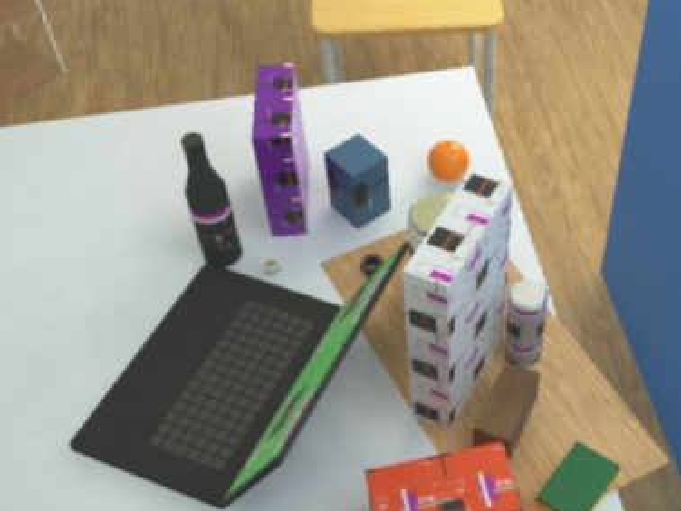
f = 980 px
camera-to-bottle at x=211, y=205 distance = 1.43 m
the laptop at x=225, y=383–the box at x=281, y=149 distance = 0.34 m
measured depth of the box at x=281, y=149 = 1.43 m
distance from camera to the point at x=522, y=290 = 1.27 m
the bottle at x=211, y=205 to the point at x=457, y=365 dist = 0.44 m
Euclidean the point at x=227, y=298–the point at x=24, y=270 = 0.33 m
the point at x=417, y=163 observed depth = 1.65 m
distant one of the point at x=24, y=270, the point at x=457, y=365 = The point at x=24, y=270
